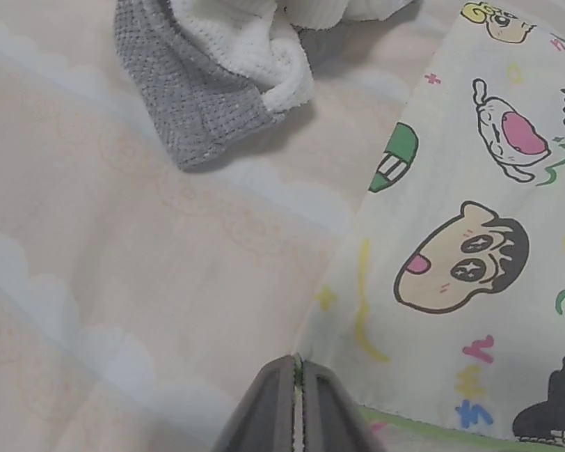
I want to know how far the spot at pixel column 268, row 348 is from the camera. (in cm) 10.6 cm, roughly.
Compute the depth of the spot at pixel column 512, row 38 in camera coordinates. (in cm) About 15.9 cm from the camera.
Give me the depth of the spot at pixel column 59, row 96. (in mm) That's 140 mm.
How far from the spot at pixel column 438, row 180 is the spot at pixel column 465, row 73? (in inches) 2.7 in
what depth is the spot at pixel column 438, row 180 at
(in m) Roughly 0.125 m from the viewpoint.
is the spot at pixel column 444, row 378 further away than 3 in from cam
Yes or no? Yes.
